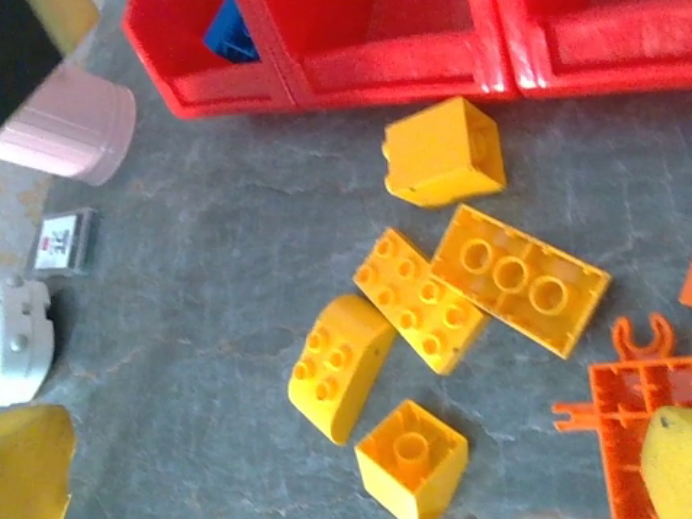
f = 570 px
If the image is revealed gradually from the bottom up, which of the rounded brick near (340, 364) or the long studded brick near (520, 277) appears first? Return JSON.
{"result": "the rounded brick"}
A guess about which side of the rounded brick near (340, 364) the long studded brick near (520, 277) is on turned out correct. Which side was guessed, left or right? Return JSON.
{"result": "right"}
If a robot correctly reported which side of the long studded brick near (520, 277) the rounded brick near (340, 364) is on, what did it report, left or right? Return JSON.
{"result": "left"}
